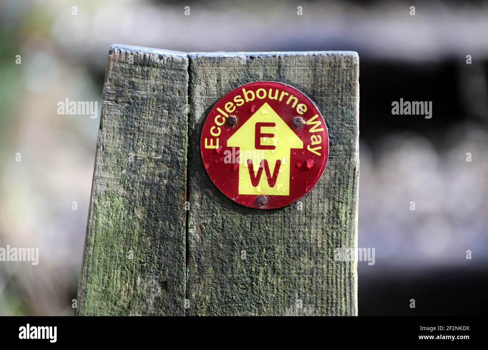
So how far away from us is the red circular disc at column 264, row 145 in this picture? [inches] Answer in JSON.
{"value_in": 13.4}
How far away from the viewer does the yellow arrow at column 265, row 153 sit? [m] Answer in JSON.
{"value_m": 0.339}
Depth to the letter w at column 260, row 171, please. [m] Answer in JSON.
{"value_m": 0.340}
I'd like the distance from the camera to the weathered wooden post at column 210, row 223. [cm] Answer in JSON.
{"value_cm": 34.0}
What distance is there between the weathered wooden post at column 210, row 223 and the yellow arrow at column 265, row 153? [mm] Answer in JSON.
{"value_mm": 53}
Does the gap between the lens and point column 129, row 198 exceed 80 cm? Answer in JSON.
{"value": false}
